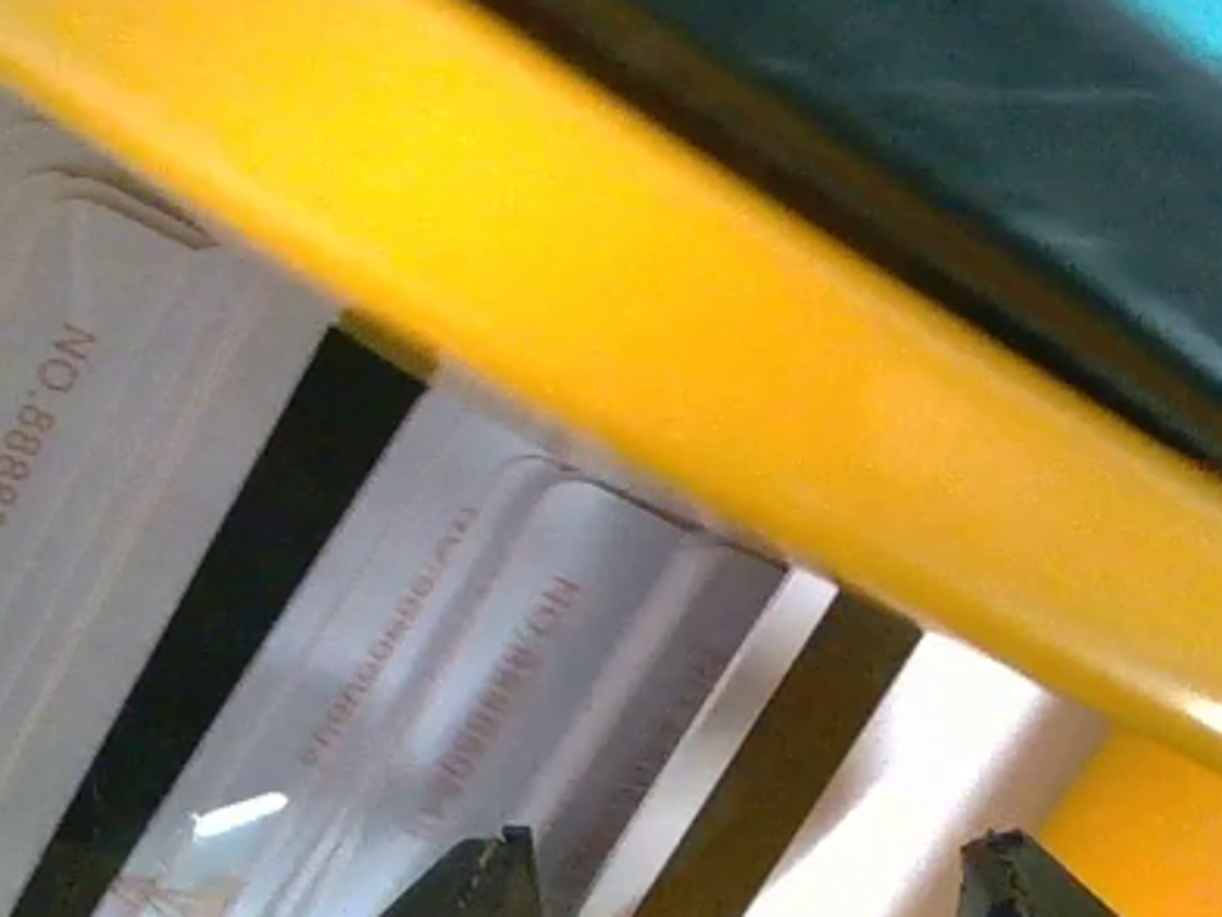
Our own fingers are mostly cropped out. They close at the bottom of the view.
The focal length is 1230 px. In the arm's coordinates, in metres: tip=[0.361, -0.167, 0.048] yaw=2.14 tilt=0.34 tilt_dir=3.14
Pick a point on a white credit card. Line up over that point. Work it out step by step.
White credit card: at (497, 606)
Spot straight below the gripper: (711, 817)
Gap right in the picture ≈ -0.018 m
Gap up in the picture ≈ 0.021 m
Picture right, in the arm's axes = (cos(yaw), sin(yaw)) = (cos(2.14), sin(2.14)) = (-0.539, 0.842)
Picture up, in the arm's axes = (-sin(yaw), cos(yaw)) = (-0.842, -0.539)
Move = gap right × picture right + gap up × picture up = -0.018 × (-0.539, 0.842) + 0.021 × (-0.842, -0.539) = (-0.008, -0.026) m
New position = tip + move = (0.361, -0.167) + (-0.008, -0.026) = (0.353, -0.193) m
Distance to move = √((-0.008)² + (-0.026)²) = 0.027 m
Lined up before the move (within 0.02 m)? 0.027 ≥ 0.02, so no
